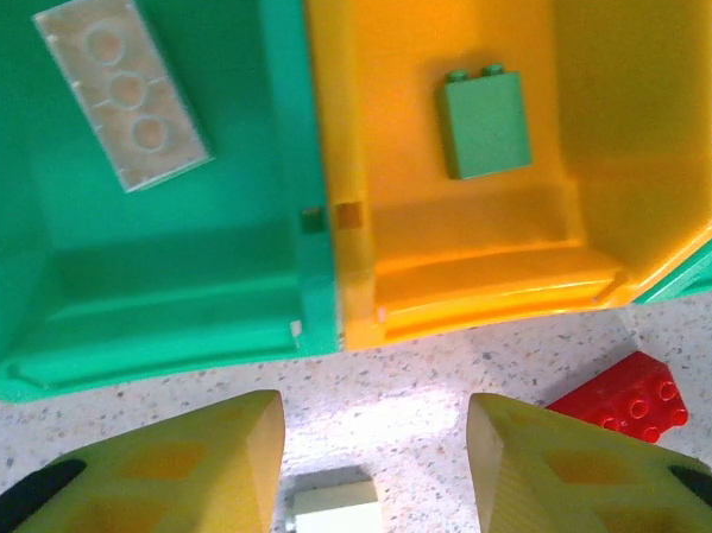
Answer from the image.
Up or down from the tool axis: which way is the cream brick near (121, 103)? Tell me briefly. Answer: Go up.
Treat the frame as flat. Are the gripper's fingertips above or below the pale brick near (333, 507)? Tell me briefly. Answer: In the frame, the gripper's fingertips are above the pale brick near (333, 507).
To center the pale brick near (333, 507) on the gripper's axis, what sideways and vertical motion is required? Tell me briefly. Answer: Move 1.8 centimeters left and 12.5 centimeters down.
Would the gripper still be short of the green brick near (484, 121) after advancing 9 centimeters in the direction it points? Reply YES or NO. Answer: YES.
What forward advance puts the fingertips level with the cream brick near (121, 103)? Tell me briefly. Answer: 9.6 centimeters more.
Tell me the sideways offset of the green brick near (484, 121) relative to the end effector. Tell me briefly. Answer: Close to 4.3 centimeters right.
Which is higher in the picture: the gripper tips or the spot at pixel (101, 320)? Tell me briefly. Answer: The spot at pixel (101, 320) is higher in the picture.
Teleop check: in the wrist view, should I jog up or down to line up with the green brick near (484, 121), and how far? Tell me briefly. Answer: 3.4 centimeters up relative to the gripper axis.
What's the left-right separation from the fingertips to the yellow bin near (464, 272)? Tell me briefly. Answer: It's 3.4 centimeters right.
